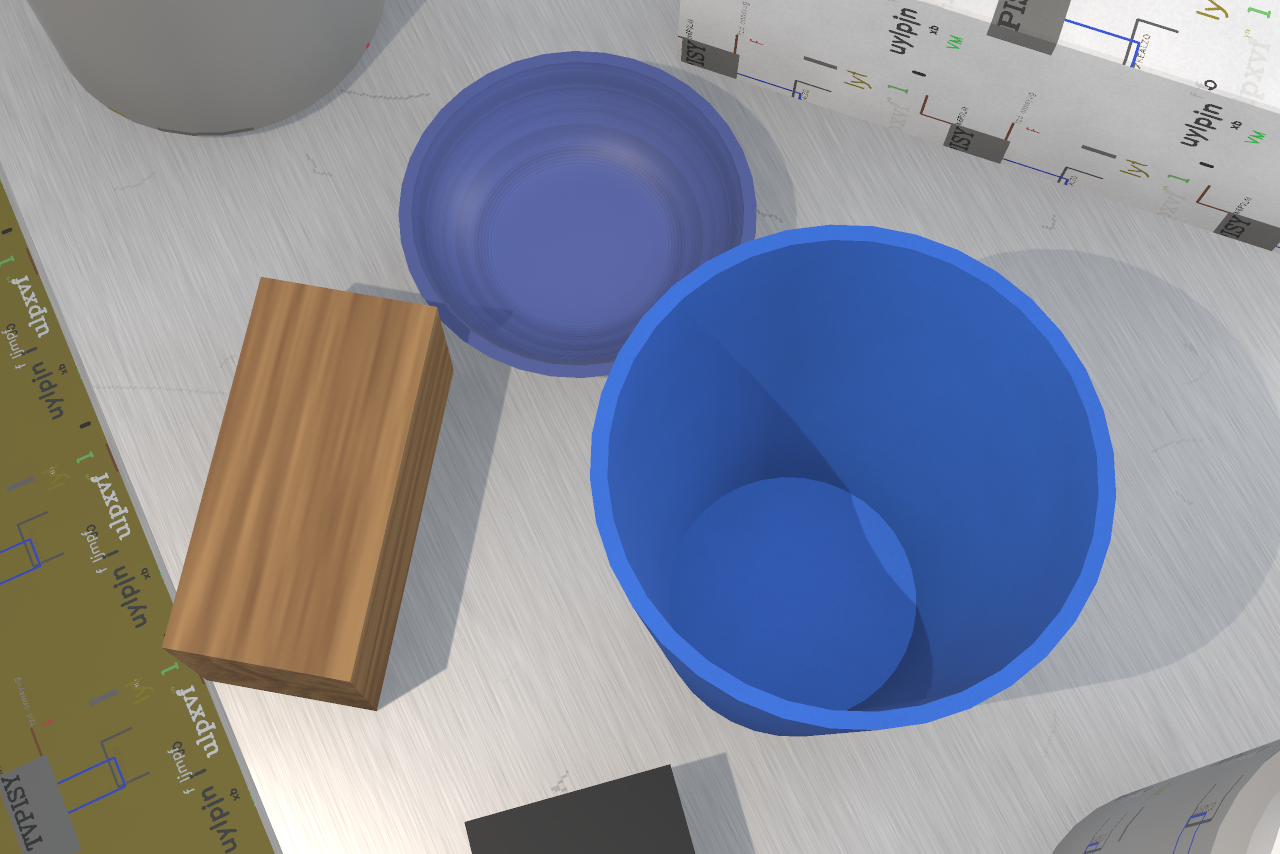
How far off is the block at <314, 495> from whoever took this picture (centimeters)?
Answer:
Around 36.1 cm.
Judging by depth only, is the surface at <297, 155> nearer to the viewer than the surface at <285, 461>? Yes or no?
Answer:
No.
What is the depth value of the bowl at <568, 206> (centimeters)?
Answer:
Around 42.3 cm.
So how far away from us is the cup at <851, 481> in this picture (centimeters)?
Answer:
Around 39.6 cm.
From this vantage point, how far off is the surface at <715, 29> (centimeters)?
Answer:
Around 42.0 cm.
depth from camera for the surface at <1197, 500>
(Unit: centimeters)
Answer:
Around 40.6 cm.
